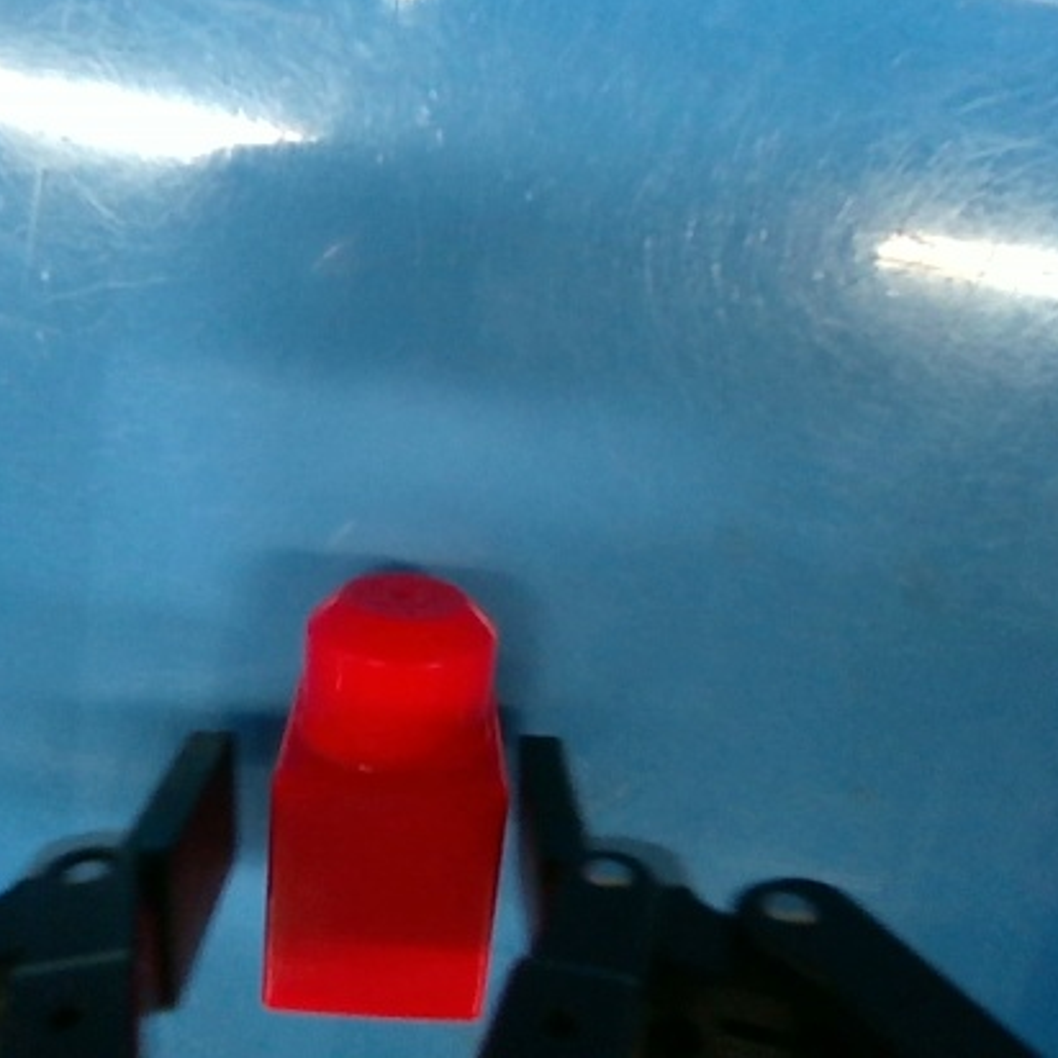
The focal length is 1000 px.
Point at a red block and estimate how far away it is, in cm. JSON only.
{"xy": [389, 812], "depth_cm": 13.1}
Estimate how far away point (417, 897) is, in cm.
13.3
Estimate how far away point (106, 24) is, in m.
0.132
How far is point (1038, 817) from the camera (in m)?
0.167
